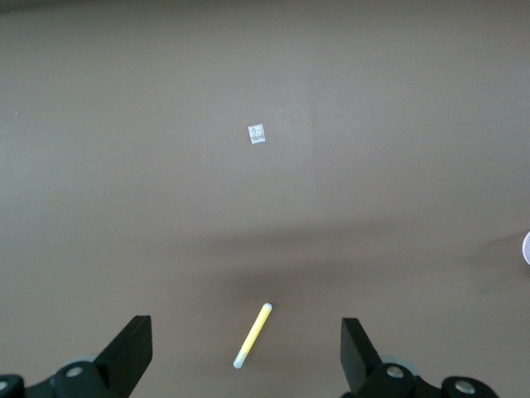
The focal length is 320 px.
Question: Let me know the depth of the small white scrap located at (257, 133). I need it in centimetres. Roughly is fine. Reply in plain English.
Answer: 54 centimeters, roughly.

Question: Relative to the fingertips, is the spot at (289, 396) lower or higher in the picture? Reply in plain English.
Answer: In the picture, the spot at (289, 396) appears lower than the fingertips.

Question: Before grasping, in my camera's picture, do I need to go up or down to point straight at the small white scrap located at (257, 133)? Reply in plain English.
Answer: I'd say up.

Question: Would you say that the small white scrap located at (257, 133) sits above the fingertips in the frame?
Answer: Yes.

